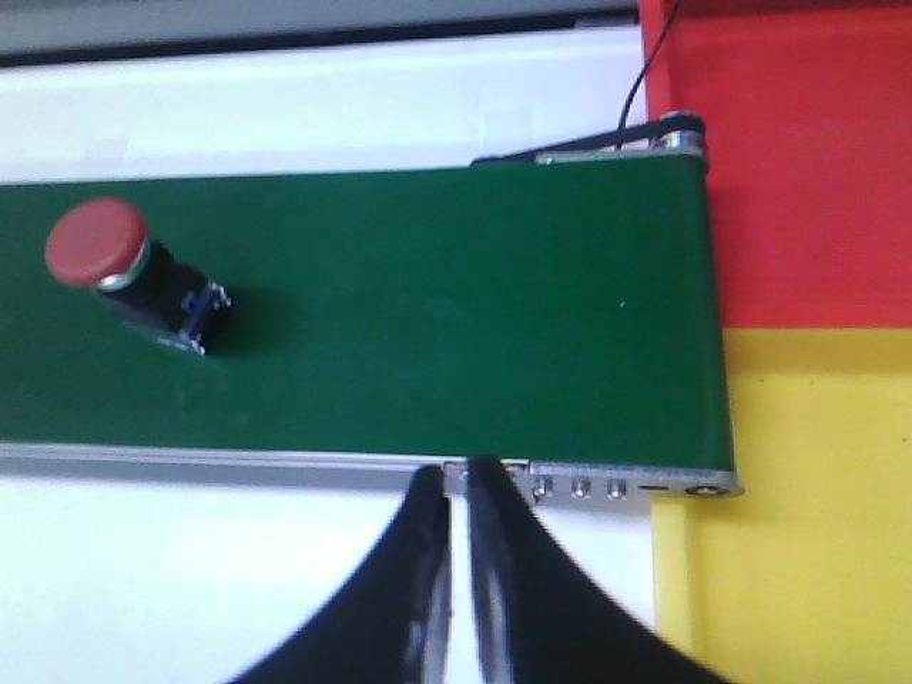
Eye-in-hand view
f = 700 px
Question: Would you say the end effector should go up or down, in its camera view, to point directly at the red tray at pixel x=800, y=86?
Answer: Up

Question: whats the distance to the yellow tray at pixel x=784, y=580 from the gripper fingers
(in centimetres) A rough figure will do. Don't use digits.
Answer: Twenty-four centimetres

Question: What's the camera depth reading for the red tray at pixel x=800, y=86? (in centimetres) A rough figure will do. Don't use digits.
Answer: Forty centimetres

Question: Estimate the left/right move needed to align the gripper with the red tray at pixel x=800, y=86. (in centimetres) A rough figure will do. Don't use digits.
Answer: Twenty centimetres to the right

